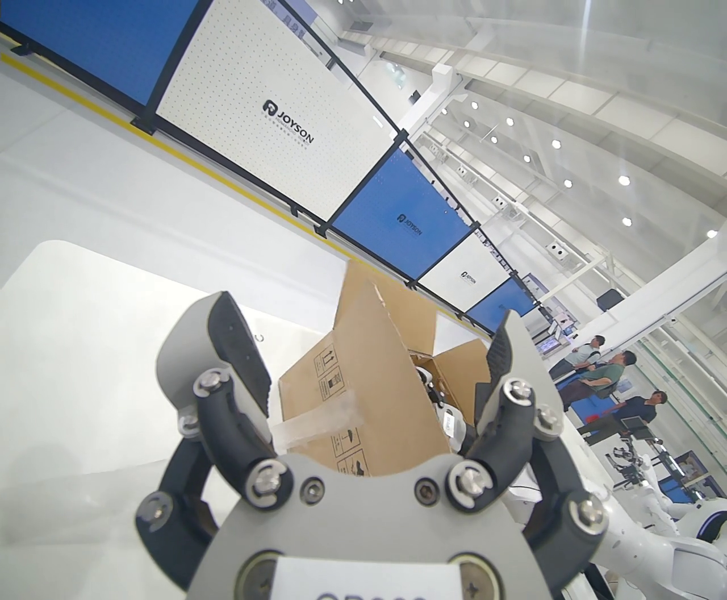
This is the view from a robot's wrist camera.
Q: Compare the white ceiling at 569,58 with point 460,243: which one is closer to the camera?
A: point 460,243
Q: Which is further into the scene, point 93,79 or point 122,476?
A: point 93,79
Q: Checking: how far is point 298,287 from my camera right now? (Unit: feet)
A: 6.0ft
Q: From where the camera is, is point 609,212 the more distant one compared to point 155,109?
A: yes
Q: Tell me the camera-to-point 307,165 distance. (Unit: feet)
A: 7.2ft
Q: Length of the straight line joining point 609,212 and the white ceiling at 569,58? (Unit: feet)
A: 14.4ft
